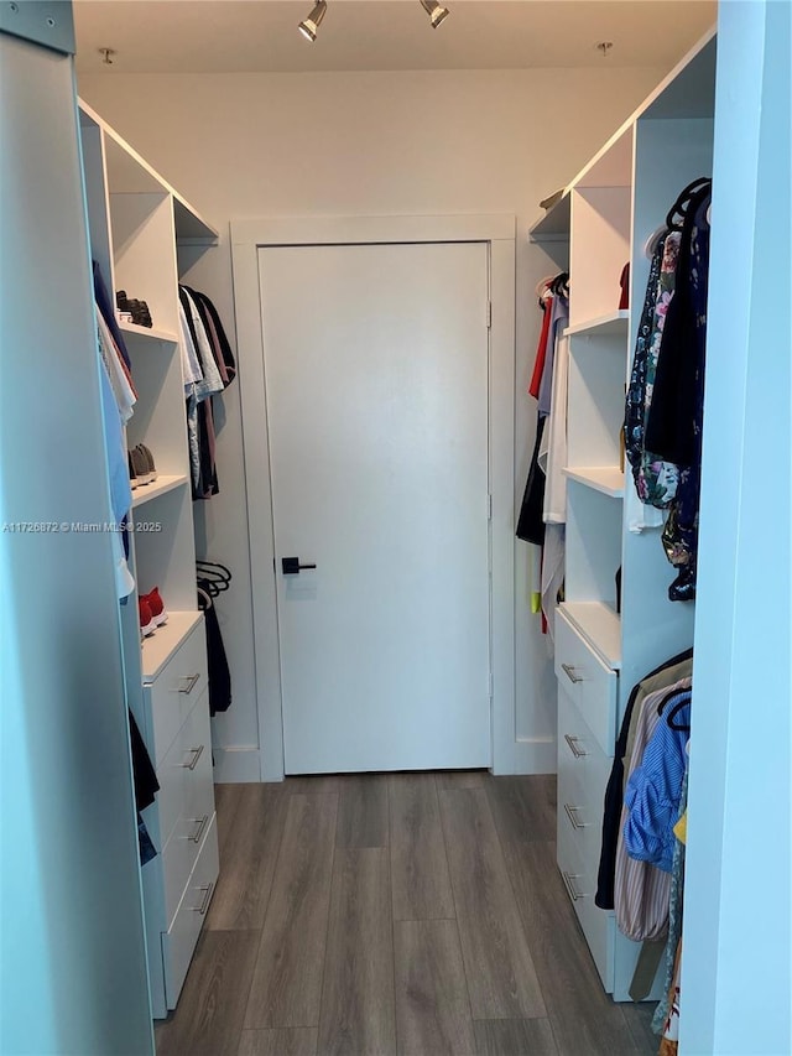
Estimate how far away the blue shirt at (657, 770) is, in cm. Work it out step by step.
Opposite edges: (677, 691), (660, 870)
Physical size ≈ 37.8 cm
Size in pixels = √((677 − 660)² + (870 − 691)²) = 180 px
Focal length ≈ 760 px
Depth = focal length × physical size / size in pixels = 760 × 37.8 / 180 = 159.6 cm
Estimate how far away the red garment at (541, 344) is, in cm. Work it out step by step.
Opposite edges: (551, 296), (532, 398)
Physical size ≈ 37.3 cm
Size in pixels = √((551 − 532)² + (398 − 296)²) = 104 px
Depth = focal length × physical size / size in pixels = 760 × 37.3 / 104 = 272.6 cm
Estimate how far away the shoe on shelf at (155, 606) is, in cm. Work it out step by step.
Opposite edges: (156, 586), (157, 626)
Physical size ≈ 11.6 cm
Size in pixels = √((157 − 156)² + (626 − 586)²) = 40 px
Depth = focal length × physical size / size in pixels = 760 × 11.6 / 40 = 220.4 cm
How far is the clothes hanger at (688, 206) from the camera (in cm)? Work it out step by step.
Opposite edges: (665, 225), (711, 185)
Physical size ≈ 12.8 cm
Size in pixels = √((711 − 665)² + (225 − 185)²) = 61 px
Depth = focal length × physical size / size in pixels = 760 × 12.8 / 61 = 159.5 cm
